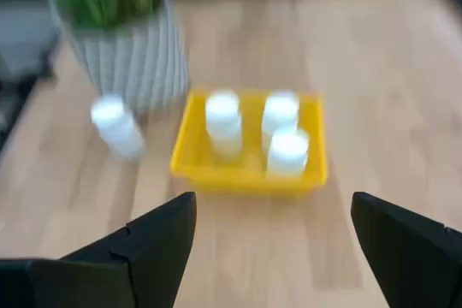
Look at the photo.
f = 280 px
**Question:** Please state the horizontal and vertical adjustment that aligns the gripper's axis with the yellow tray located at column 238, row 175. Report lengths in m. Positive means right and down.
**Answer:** (-0.018, 0.057)

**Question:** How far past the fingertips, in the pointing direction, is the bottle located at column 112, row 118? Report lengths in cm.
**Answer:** 18.8

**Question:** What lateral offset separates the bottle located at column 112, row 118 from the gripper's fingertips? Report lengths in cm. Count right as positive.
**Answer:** -15.0

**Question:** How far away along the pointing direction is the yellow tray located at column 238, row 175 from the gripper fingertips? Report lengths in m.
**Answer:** 0.148

